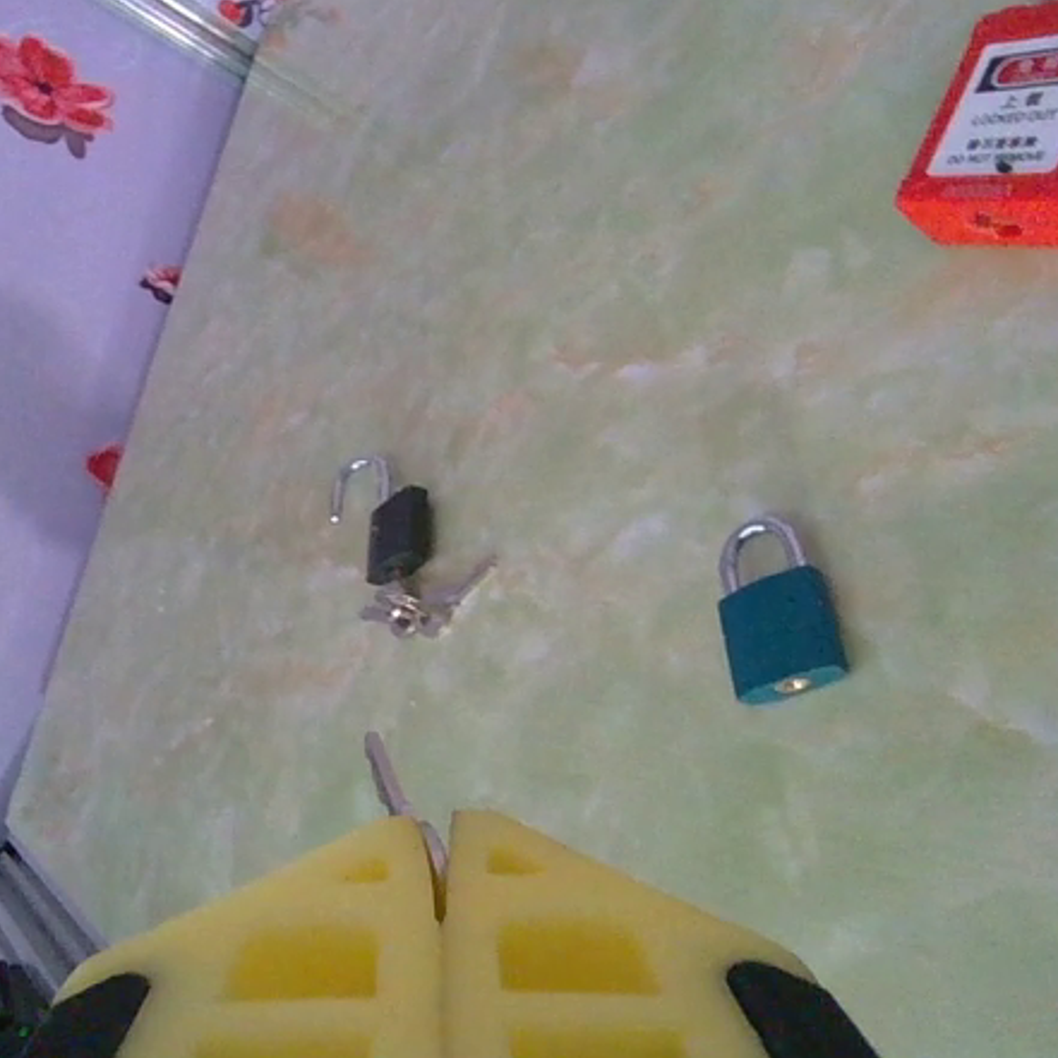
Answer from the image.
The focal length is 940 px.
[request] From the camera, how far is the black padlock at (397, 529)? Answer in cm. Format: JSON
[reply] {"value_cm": 34.0}
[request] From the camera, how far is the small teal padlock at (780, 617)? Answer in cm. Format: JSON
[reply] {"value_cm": 20.4}
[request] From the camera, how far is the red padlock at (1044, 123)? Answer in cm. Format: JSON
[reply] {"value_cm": 18.1}
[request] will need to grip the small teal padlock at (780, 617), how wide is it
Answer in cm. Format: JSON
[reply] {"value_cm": 2.5}
